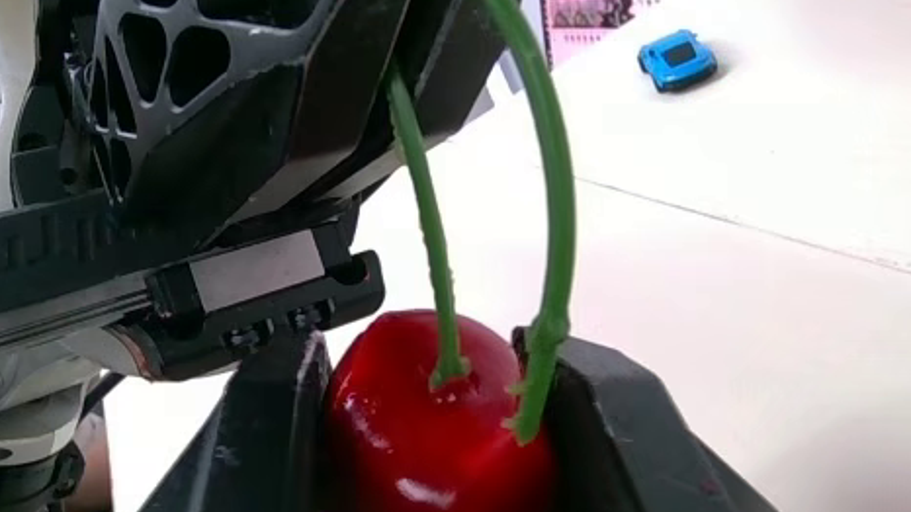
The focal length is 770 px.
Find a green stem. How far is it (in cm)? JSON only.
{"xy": [454, 368], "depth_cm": 7.7}
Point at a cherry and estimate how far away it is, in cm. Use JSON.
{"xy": [436, 497], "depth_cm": 7.2}
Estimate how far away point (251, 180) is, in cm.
7.6
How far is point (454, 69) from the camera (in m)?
0.065
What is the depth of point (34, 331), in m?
0.099
